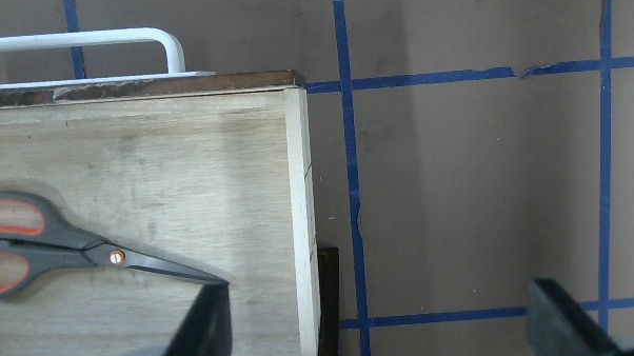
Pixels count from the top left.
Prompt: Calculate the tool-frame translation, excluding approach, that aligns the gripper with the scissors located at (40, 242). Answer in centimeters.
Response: Left 23cm / down 5cm

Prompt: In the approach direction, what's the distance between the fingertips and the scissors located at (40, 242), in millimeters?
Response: Around 182mm

